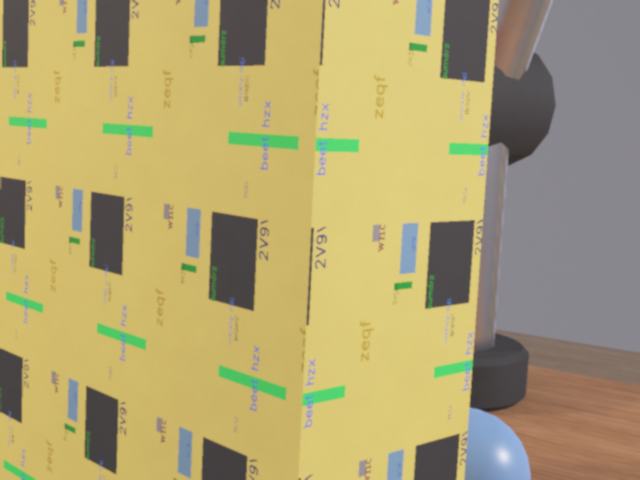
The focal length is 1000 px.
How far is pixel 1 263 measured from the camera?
29.7cm

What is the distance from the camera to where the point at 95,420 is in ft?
0.857

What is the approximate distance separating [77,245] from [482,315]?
420 millimetres

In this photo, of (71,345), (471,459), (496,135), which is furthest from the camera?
(496,135)

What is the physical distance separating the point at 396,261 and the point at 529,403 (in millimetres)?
469

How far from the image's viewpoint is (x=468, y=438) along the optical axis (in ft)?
1.354

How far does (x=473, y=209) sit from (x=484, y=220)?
40.9cm

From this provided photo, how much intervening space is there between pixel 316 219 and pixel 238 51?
42 millimetres

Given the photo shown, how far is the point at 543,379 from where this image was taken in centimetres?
72.3

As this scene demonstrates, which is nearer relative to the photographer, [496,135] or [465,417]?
[465,417]

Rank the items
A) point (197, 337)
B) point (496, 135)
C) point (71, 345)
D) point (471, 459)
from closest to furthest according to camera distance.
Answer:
1. point (197, 337)
2. point (71, 345)
3. point (471, 459)
4. point (496, 135)

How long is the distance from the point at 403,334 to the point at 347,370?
0.018m

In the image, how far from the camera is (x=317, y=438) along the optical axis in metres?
0.206

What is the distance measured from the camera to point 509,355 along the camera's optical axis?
25.12 inches

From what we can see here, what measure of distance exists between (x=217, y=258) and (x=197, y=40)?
0.049 metres

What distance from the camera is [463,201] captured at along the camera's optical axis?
23.0cm

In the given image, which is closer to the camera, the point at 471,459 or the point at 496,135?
the point at 471,459

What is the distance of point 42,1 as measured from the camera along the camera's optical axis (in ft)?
0.892

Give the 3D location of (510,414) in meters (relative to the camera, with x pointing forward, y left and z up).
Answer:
(0.629, -0.120, -0.110)

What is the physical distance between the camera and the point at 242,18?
0.210m

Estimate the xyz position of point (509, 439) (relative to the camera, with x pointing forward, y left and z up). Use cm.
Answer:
(42.0, -8.0, -8.4)

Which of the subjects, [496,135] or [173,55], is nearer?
[173,55]

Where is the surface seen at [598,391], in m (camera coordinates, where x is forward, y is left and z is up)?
(0.698, -0.195, -0.106)
